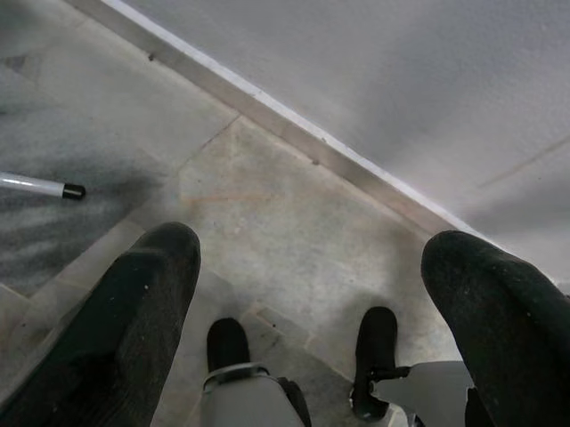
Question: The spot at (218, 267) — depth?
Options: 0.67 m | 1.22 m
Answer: 0.67 m

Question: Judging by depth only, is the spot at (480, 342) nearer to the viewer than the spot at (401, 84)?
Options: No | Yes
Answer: Yes

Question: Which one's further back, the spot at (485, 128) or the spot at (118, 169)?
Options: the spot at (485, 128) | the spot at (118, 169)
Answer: the spot at (118, 169)

